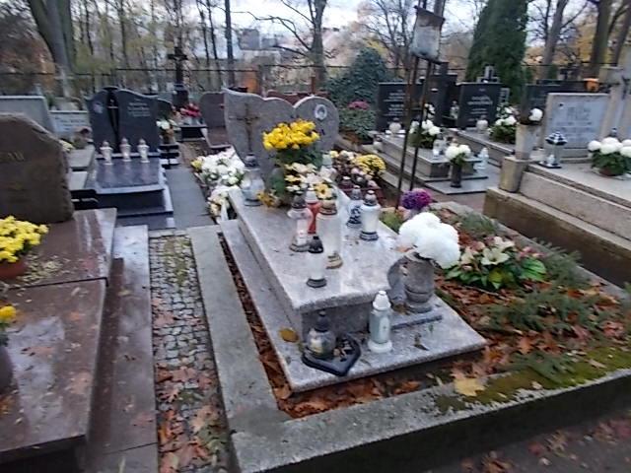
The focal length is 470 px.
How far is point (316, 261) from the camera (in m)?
2.284
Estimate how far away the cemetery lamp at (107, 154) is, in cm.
470.8
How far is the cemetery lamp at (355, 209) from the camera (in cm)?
303.5
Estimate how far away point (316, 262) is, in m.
2.284
